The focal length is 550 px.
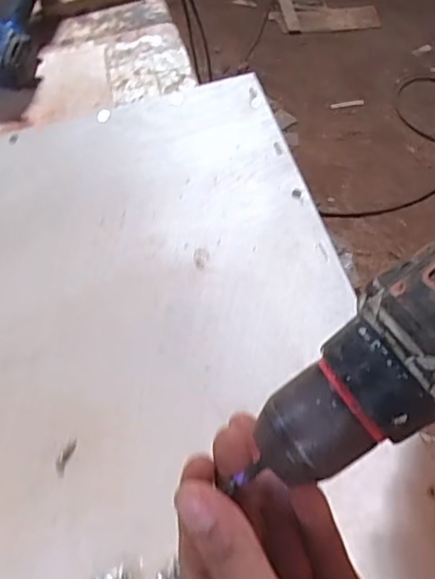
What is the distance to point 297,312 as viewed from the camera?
379 mm

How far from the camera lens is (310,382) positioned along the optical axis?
22.4cm

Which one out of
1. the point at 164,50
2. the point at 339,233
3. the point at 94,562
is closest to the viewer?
the point at 94,562

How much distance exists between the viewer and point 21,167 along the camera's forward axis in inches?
16.46

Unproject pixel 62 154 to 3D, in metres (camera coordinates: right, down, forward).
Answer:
(-0.122, -0.106, 0.425)

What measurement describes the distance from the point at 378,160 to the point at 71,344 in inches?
52.64

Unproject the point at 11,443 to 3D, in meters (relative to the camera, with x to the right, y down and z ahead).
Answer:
(-0.124, 0.093, 0.342)

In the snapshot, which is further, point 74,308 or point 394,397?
point 74,308

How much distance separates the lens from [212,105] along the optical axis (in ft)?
1.471

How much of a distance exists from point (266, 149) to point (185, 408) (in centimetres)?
20.7

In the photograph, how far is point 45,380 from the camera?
0.352m

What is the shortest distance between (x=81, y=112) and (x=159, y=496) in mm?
449

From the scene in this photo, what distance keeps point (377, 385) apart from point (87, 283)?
23.1 centimetres

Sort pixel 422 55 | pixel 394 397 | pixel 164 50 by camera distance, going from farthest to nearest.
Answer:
1. pixel 422 55
2. pixel 164 50
3. pixel 394 397

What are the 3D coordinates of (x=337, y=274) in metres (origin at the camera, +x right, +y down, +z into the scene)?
(0.083, -0.011, 0.388)

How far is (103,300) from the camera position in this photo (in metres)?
0.376

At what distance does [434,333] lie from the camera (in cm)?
19.4

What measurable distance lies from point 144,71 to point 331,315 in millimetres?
422

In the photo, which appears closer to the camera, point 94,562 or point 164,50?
point 94,562

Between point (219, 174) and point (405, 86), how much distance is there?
149.8cm

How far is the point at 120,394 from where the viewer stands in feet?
1.146

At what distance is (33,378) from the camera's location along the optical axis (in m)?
0.353

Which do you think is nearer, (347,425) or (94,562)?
(347,425)
